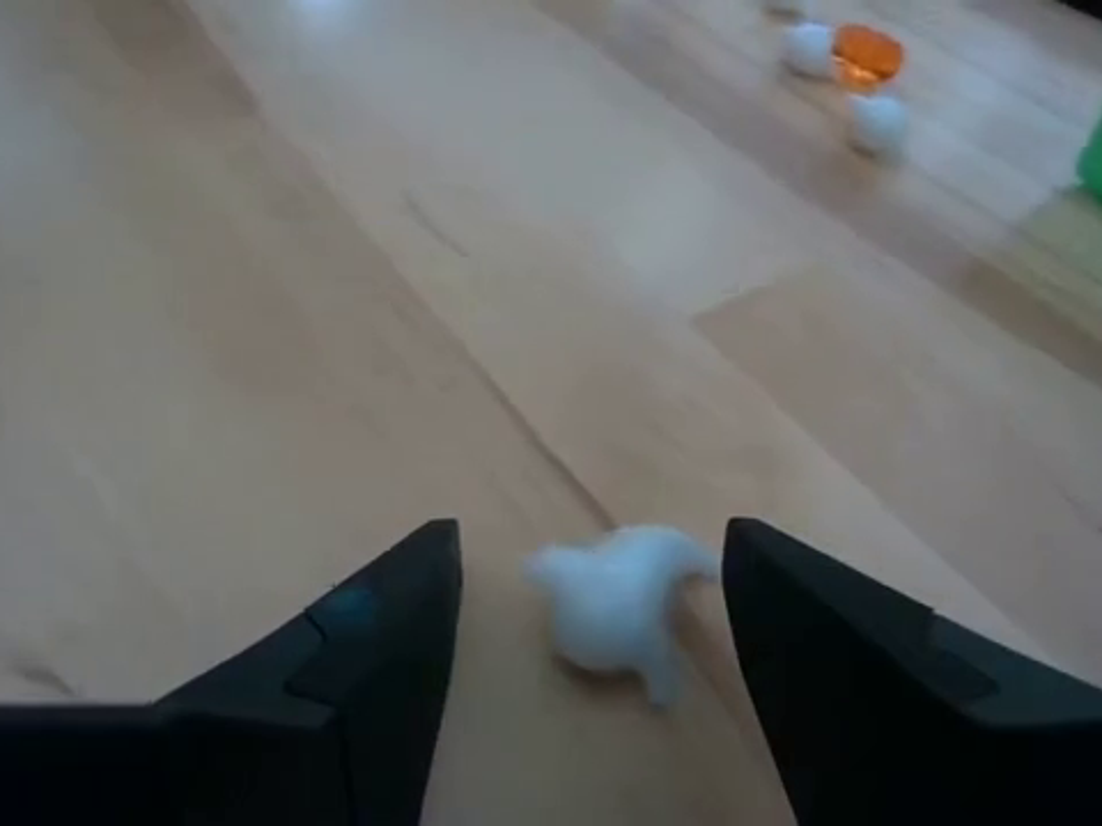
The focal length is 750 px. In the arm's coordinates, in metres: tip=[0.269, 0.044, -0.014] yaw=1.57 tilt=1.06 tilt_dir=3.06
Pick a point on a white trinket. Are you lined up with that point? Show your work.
White trinket: pixel (623, 602)
Where the gripper would land if lowered vertically: (591, 561)
Offset right in the image ≈ 0.004 m
Offset up in the image ≈ -0.007 m
Image right, in the arm's axes = (cos(yaw), sin(yaw)) = (cos(1.57), sin(1.57)) = (0.001, 1.000)
Image up, in the arm's axes = (-sin(yaw), cos(yaw)) = (-1.000, 0.001)
Move = offset right × image right + offset up × image up = 0.004 × (0.001, 1.000) + (-0.007) × (-1.000, 0.001) = (0.007, 0.004) m
New position = tip + move = (0.269, 0.044) + (0.007, 0.004) = (0.276, 0.048) m
Length of the move = √(0.007² + 0.004²) = 0.008 m
Lined up (within 0.02 m)? 0.008 < 0.02, so yes
